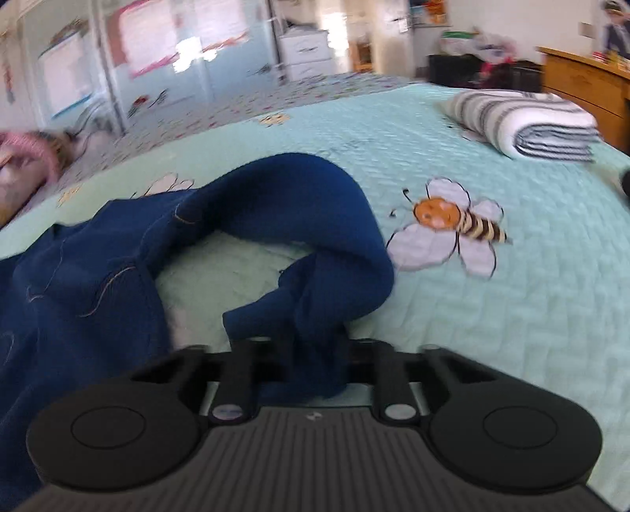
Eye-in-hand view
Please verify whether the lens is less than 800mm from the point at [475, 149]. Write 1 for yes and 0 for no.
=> 1
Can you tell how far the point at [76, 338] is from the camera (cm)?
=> 13.6cm.
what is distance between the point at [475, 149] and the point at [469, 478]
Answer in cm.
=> 40.7cm.
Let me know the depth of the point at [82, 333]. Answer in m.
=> 0.142m.
